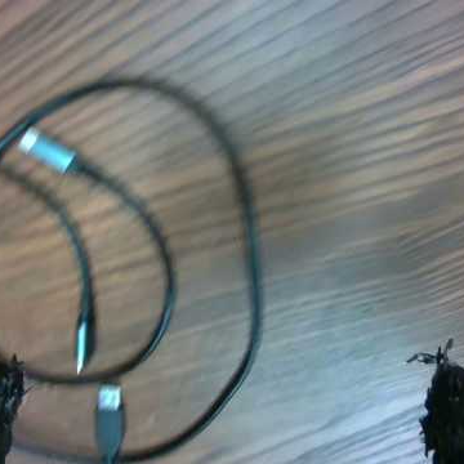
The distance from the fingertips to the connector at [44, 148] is 16.7 cm.
